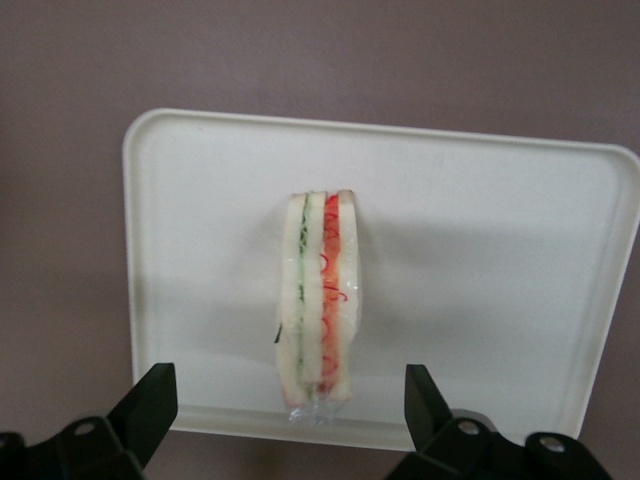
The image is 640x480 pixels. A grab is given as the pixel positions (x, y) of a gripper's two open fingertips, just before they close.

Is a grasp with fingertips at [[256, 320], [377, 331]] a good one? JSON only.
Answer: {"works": true}

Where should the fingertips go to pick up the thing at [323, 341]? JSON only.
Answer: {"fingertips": [[267, 295], [374, 302]]}

